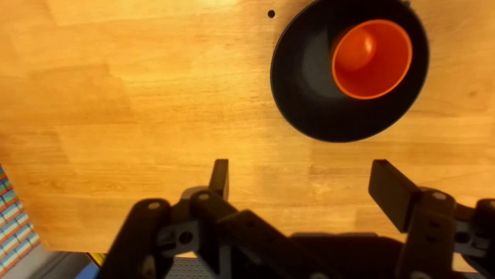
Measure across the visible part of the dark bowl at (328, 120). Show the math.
Real size ~ 17.0 cm
Edge pixels: (270, 71), (427, 71)
Apparent size = 427 - 270 = 157 px
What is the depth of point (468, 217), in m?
0.112
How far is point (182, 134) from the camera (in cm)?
46.6
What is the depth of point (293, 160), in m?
0.461
